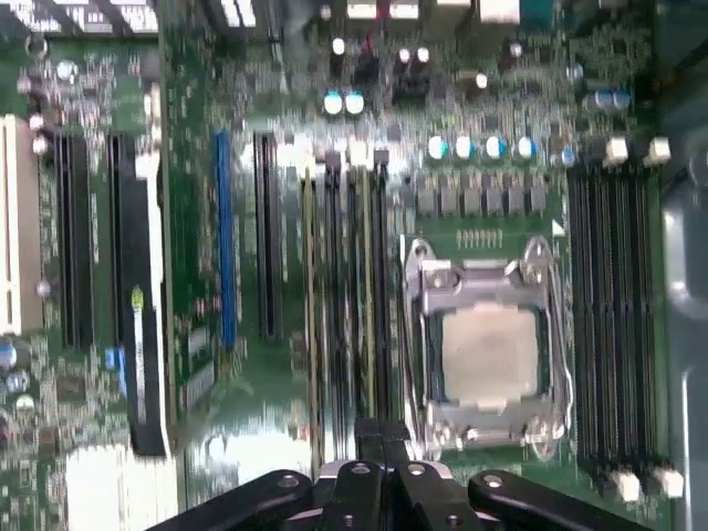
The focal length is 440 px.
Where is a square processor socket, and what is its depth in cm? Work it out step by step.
Pixel: (486, 350)
Endpoints: (485, 260), (488, 444)
Apparent size = √((488 - 485)² + (444 - 260)²) = 184 px
Real size ≈ 8.3 cm
Distance = focal length · real size / apparent size = 440 · 8.3 / 184 = 19.8 cm
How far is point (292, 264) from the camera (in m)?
0.19
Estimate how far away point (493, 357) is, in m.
0.19
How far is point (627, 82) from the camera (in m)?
0.21
